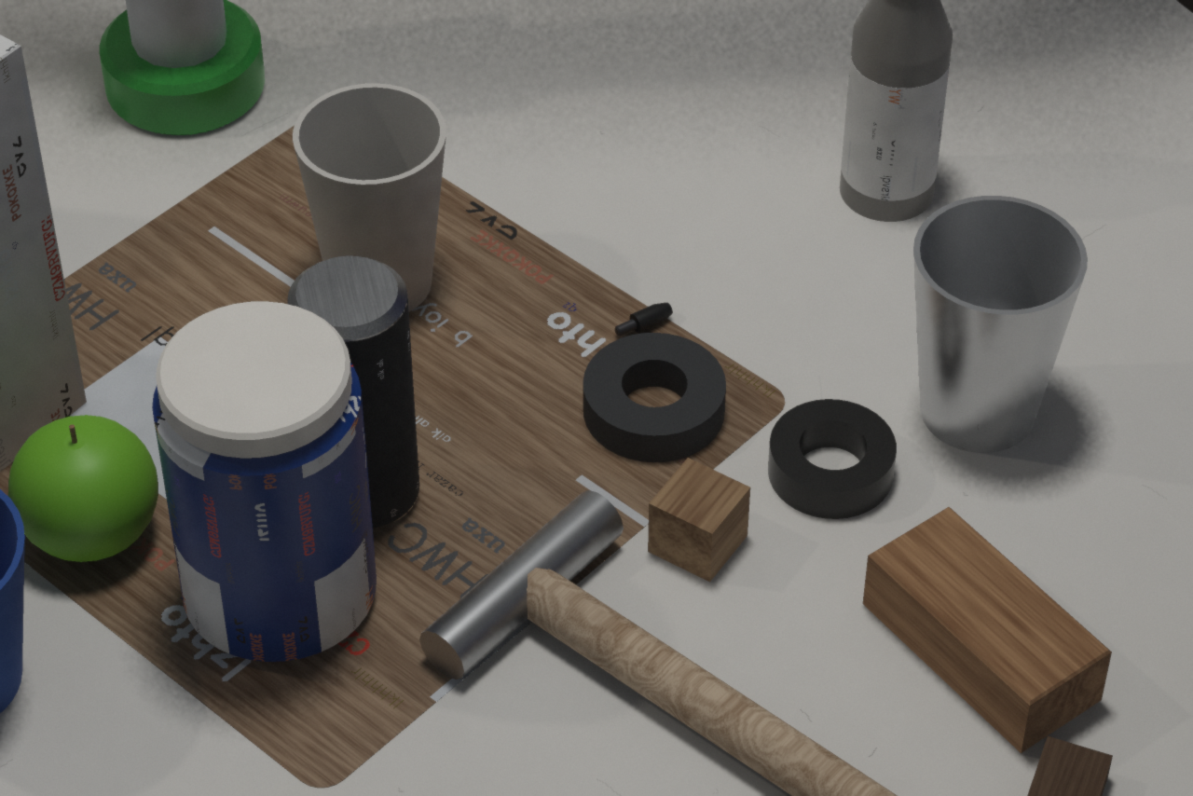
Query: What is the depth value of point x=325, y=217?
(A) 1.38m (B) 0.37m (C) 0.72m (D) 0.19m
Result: (A)
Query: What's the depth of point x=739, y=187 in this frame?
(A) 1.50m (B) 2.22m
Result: (A)
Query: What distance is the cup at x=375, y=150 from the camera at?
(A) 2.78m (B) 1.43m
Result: (B)
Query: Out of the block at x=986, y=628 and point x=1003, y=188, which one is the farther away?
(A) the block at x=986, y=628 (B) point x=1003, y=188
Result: (B)
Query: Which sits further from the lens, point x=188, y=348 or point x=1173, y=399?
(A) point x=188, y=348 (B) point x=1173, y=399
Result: (B)
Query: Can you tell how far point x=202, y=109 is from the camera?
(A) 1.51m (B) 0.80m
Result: (A)
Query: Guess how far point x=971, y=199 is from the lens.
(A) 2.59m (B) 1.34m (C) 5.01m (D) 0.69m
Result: (B)
